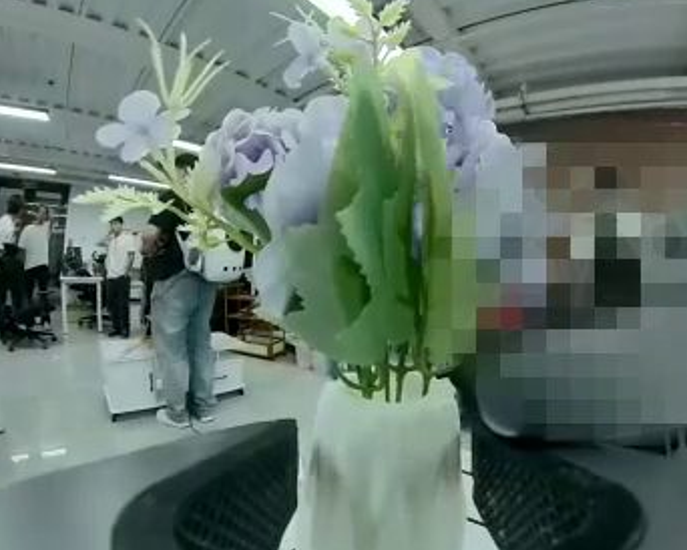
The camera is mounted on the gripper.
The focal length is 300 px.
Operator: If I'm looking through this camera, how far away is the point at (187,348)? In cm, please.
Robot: 176.9
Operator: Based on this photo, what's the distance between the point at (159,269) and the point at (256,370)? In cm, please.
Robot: 155.3
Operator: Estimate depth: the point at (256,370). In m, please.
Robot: 2.819
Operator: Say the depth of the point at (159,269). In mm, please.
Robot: 1586
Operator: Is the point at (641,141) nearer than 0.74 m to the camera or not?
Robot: No
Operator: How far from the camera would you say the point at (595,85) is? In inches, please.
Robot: 60.7
